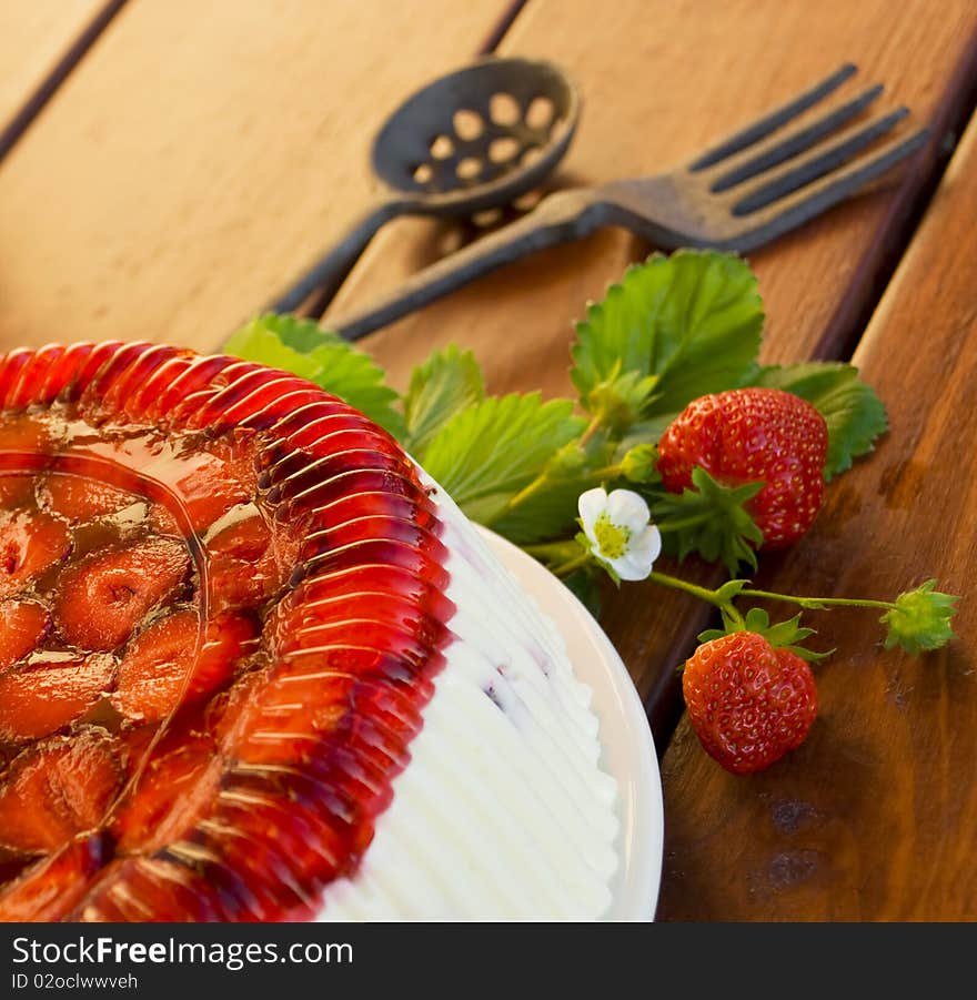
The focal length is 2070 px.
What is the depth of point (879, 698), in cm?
40.4
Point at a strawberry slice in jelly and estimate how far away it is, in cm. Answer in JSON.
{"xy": [179, 663], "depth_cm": 34.9}
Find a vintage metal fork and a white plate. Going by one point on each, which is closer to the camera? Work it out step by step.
Vintage metal fork: at (688, 198), depth ≈ 51.8 cm
White plate: at (613, 733), depth ≈ 39.6 cm
Depths: 39.6 < 51.8
Answer: white plate
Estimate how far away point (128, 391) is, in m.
0.390
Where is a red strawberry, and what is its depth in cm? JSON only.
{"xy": [754, 455], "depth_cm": 41.7}
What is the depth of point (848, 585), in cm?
42.5
